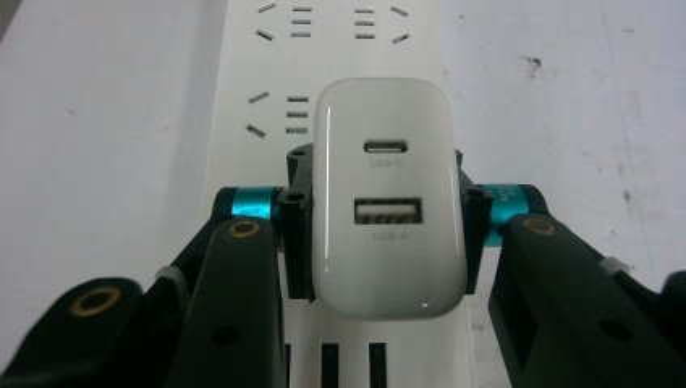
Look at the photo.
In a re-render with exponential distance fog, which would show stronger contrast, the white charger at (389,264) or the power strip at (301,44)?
the white charger
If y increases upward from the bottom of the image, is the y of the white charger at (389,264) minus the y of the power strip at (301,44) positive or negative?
negative
